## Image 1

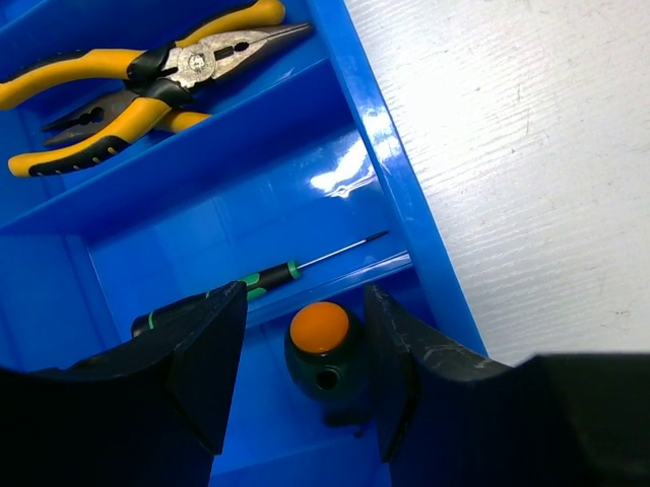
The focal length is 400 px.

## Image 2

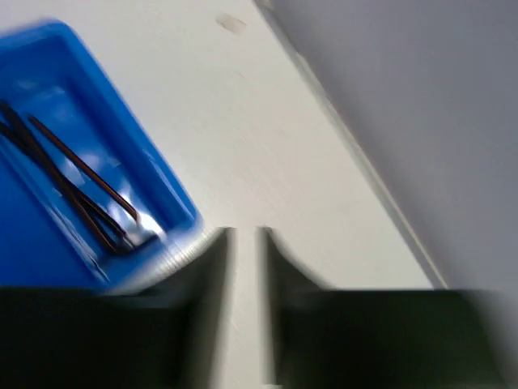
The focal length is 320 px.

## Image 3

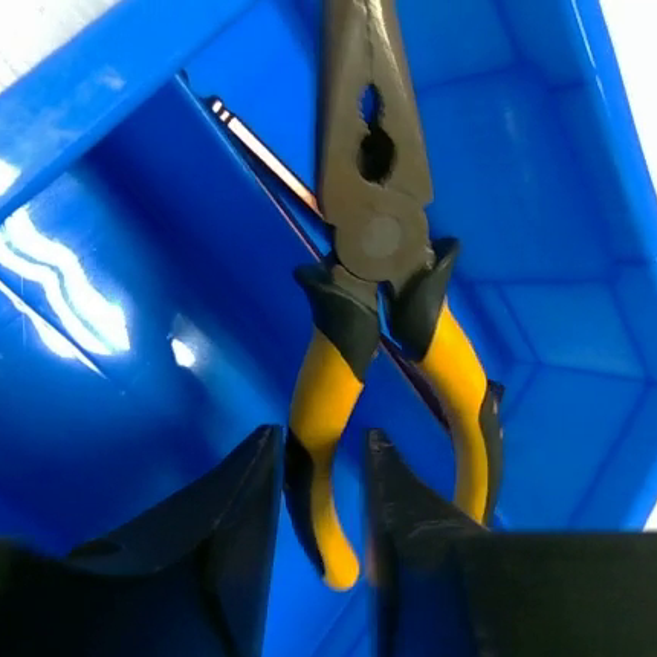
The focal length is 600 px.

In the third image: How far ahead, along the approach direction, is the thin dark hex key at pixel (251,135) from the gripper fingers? about 3 inches
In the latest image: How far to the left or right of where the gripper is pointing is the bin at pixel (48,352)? 3 inches to the left
